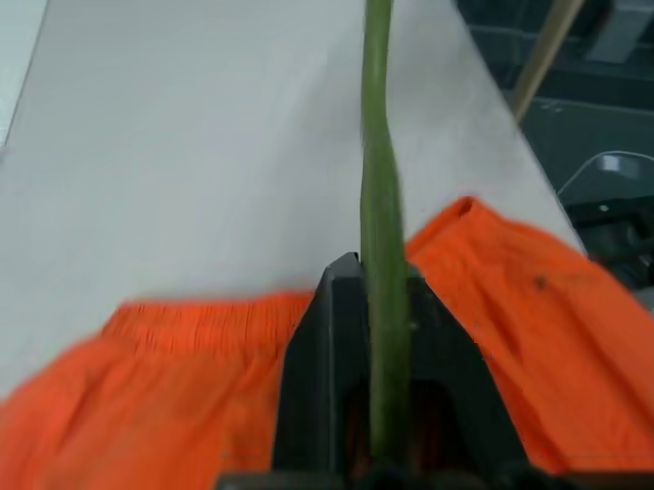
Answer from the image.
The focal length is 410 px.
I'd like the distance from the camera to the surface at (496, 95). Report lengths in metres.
Depth: 0.306 metres.
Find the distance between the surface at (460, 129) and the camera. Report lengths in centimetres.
The camera is 29.2 centimetres from the surface at (460, 129).
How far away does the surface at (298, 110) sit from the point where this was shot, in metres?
It's 0.311 metres away.
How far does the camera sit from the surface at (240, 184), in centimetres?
Estimated at 27.7 centimetres.
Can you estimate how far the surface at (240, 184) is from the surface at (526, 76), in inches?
That's roughly 25.5 inches.
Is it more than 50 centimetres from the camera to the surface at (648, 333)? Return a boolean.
False
